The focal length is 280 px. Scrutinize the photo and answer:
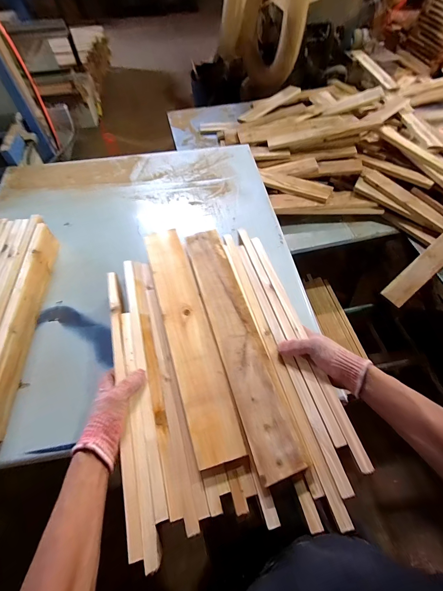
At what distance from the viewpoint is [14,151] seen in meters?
0.96

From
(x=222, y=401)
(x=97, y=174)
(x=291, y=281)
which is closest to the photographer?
(x=222, y=401)

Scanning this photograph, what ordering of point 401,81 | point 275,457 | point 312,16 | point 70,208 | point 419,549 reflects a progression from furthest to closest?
1. point 401,81
2. point 312,16
3. point 419,549
4. point 70,208
5. point 275,457

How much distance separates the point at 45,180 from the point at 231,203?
0.63m

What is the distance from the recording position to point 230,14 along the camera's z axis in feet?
5.38

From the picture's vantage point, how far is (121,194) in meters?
0.88

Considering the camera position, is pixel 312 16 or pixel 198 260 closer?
pixel 198 260

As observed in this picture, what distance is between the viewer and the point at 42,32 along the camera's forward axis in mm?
1728

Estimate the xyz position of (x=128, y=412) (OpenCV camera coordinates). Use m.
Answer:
(-0.149, 0.186, 0.441)

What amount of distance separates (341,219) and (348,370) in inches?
34.36

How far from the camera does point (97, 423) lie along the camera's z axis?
1.327ft

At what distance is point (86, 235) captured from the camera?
77.6cm

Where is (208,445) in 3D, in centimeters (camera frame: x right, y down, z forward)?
(-2.0, 22.5, 41.6)

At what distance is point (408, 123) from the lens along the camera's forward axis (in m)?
1.31

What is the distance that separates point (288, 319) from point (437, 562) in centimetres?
135.5

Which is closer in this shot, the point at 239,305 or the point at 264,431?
the point at 264,431

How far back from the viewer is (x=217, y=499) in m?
0.40

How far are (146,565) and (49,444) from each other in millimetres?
301

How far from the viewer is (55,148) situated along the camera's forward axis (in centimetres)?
111.2

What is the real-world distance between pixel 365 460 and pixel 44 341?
0.65 metres

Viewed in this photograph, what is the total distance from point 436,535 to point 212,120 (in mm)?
2227

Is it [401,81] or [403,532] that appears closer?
[403,532]

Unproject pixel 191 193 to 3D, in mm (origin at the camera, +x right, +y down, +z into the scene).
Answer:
(-95, -318, 865)
